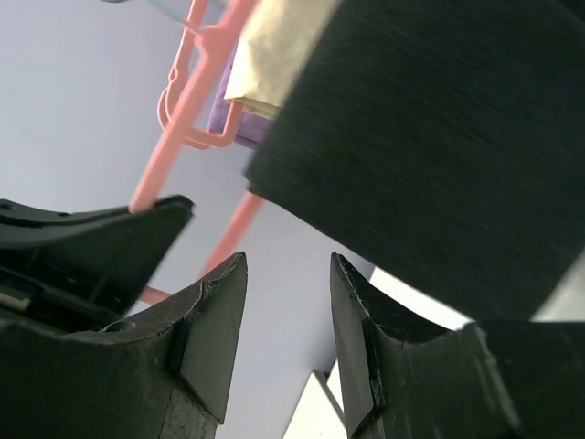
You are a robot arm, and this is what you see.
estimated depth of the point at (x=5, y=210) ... 22 centimeters
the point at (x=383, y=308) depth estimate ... 9 centimeters
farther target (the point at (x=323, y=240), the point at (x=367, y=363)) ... the point at (x=323, y=240)
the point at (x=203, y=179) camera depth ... 58 centimeters
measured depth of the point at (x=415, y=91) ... 19 centimeters
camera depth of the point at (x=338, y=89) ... 19 centimeters
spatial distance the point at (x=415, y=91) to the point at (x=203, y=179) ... 45 centimeters
